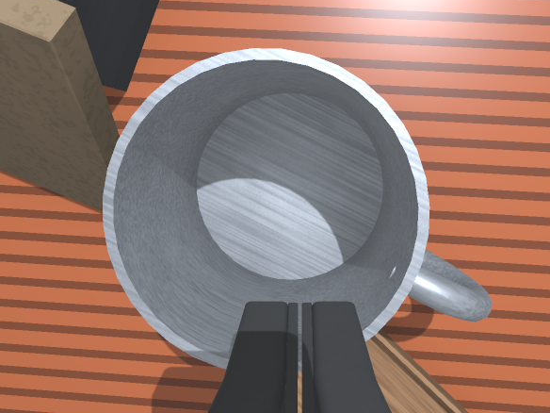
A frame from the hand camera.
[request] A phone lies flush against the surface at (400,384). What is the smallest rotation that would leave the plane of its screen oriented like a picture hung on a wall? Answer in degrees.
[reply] 90°
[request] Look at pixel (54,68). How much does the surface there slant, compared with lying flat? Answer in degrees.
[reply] 59°
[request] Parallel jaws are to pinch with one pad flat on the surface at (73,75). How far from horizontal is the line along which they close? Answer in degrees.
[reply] 0°
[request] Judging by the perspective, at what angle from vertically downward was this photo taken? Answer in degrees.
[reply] 9°
